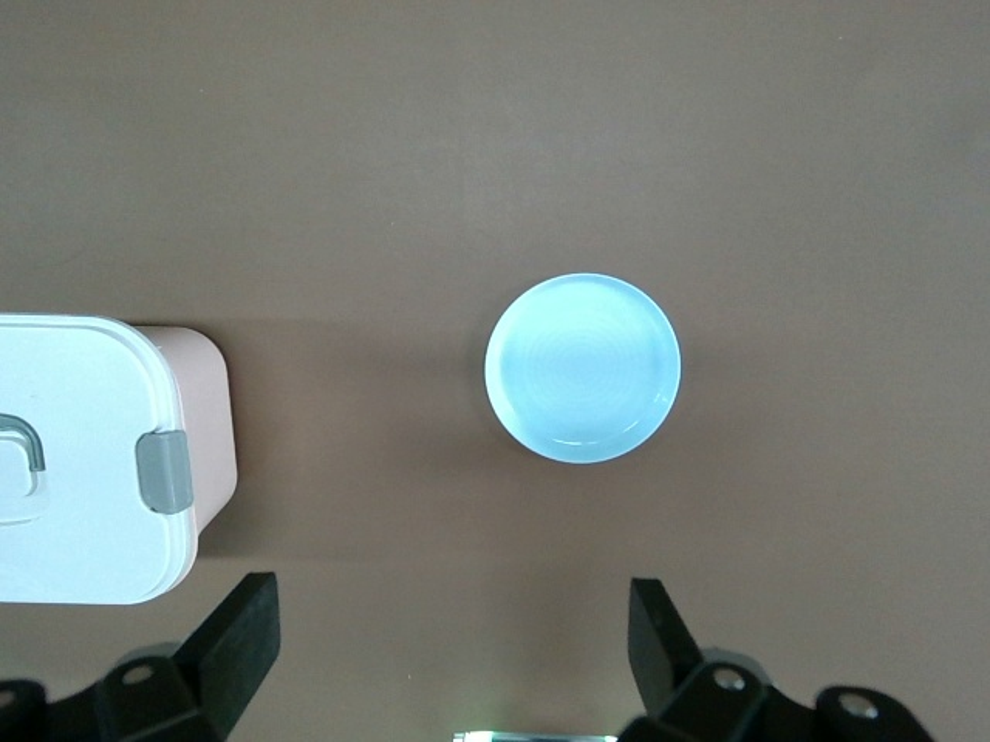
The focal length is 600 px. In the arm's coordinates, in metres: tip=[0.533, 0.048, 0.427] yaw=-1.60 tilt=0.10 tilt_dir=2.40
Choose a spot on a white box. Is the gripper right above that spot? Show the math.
White box: at (78, 464)
Spot straight below the gripper: (510, 353)
Error right in the image: about -0.332 m
Error up in the image: about -0.065 m
Image right, in the arm's axes = (cos(yaw), sin(yaw)) = (cos(-1.60), sin(-1.60)) = (-0.029, -1.000)
Image up, in the arm's axes = (-sin(yaw), cos(yaw)) = (1.000, -0.029)
Move = error right * image right + error up * image up = -0.332 * (-0.029, -1.000) + (-0.065) * (1.000, -0.029) = (-0.055, 0.334) m
Goal = tip + move = (0.533, 0.048) + (-0.055, 0.334) = (0.478, 0.382) m
Distance to move = sqrt((-0.055)^2 + 0.334^2) = 0.338 m
Lined up (within 0.02 m)? 0.338 >= 0.02, so no
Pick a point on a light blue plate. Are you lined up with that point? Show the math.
Light blue plate: at (582, 370)
Spot straight below the gripper: (510, 353)
Error right in the image: about 0.070 m
Error up in the image: about -0.017 m
Image right, in the arm's axes = (cos(yaw), sin(yaw)) = (cos(-1.60), sin(-1.60)) = (-0.029, -1.000)
Image up, in the arm's axes = (-sin(yaw), cos(yaw)) = (1.000, -0.029)
Move = error right * image right + error up * image up = 0.070 * (-0.029, -1.000) + (-0.017) * (1.000, -0.029) = (-0.019, -0.070) m
Goal = tip + move = (0.533, 0.048) + (-0.019, -0.070) = (0.514, -0.022) m
Distance to move = sqrt((-0.019)^2 + (-0.070)^2) = 0.073 m
Lined up (within 0.02 m)? 0.073 >= 0.02, so no
